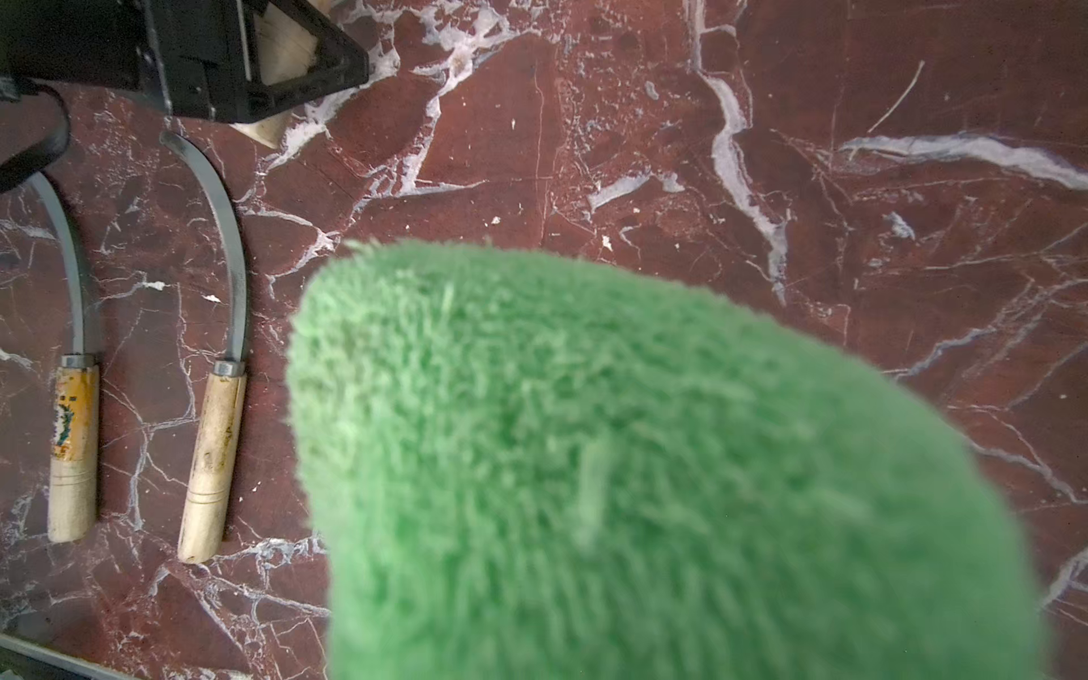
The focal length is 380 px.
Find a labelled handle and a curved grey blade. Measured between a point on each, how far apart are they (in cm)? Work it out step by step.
Labelled handle: pixel (221, 412), depth ~ 25.7 cm
Curved grey blade: pixel (179, 145), depth ~ 27.0 cm
Gap across the image ~ 17.8 cm
Depth gap = 27.0 - 25.7 = 1.3 cm
Straight-line distance = sqrt(gap across the image**2 + depth gap**2) = sqrt(17.8**2 + 1.3**2) = 17.8 cm
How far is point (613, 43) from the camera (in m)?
0.205
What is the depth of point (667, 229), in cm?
20.6
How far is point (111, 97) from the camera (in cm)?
28.2
